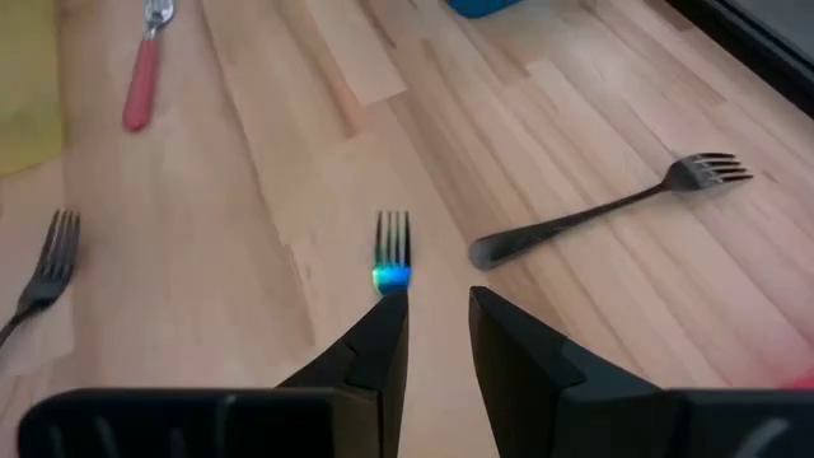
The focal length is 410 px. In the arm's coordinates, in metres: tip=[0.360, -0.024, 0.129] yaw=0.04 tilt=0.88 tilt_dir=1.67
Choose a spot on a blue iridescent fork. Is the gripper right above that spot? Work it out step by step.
Blue iridescent fork: pixel (391, 247)
Going straight down, the gripper lands at: (440, 387)
Gap right in the image: about -0.029 m
Gap up in the image: about 0.087 m
Image right, in the arm's axes = (cos(yaw), sin(yaw)) = (cos(0.04), sin(0.04)) = (0.999, 0.040)
Image up, in the arm's axes = (-sin(yaw), cos(yaw)) = (-0.040, 0.999)
Move = gap right * image right + gap up * image up = -0.029 * (0.999, 0.040) + 0.087 * (-0.040, 0.999) = (-0.032, 0.086) m
New position = tip + move = (0.360, -0.024) + (-0.032, 0.086) = (0.328, 0.062) m
Distance to move = sqrt((-0.032)^2 + 0.086^2) = 0.092 m
Lined up (within 0.02 m)? 0.092 >= 0.02, so no
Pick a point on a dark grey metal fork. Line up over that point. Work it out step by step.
Dark grey metal fork: pixel (702, 171)
Going straight down, the gripper lands at: (440, 387)
Gap right in the image: about 0.179 m
Gap up in the image: about 0.131 m
Image right, in the arm's axes = (cos(yaw), sin(yaw)) = (cos(0.04), sin(0.04)) = (0.999, 0.040)
Image up, in the arm's axes = (-sin(yaw), cos(yaw)) = (-0.040, 0.999)
Move = gap right * image right + gap up * image up = 0.179 * (0.999, 0.040) + 0.131 * (-0.040, 0.999) = (0.174, 0.138) m
New position = tip + move = (0.360, -0.024) + (0.174, 0.138) = (0.534, 0.114) m
Distance to move = sqrt(0.174^2 + 0.138^2) = 0.222 m
Lined up already (within 0.02 m)? 0.222 >= 0.02, so no
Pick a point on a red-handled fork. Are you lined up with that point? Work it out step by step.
Red-handled fork: pixel (134, 126)
Going straight down, the gripper lands at: (440, 387)
Gap right in the image: about -0.237 m
Gap up in the image: about 0.200 m
Image right, in the arm's axes = (cos(yaw), sin(yaw)) = (cos(0.04), sin(0.04)) = (0.999, 0.040)
Image up, in the arm's axes = (-sin(yaw), cos(yaw)) = (-0.040, 0.999)
Move = gap right * image right + gap up * image up = -0.237 * (0.999, 0.040) + 0.200 * (-0.040, 0.999) = (-0.245, 0.190) m
New position = tip + move = (0.360, -0.024) + (-0.245, 0.190) = (0.115, 0.166) m
Distance to move = sqrt((-0.245)^2 + 0.190^2) = 0.310 m
Lined up (within 0.02 m)? 0.310 >= 0.02, so no
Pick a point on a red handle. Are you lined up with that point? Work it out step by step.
Red handle: pixel (145, 71)
Going straight down, the gripper lands at: (440, 387)
Gap right in the image: about -0.244 m
Gap up in the image: about 0.259 m
Image right, in the arm's axes = (cos(yaw), sin(yaw)) = (cos(0.04), sin(0.04)) = (0.999, 0.040)
Image up, in the arm's axes = (-sin(yaw), cos(yaw)) = (-0.040, 0.999)
Move = gap right * image right + gap up * image up = -0.244 * (0.999, 0.040) + 0.259 * (-0.040, 0.999) = (-0.254, 0.249) m
New position = tip + move = (0.360, -0.024) + (-0.254, 0.249) = (0.106, 0.225) m
Distance to move = sqrt((-0.254)^2 + 0.249^2) = 0.356 m
Lined up (within 0.02 m)? 0.356 >= 0.02, so no
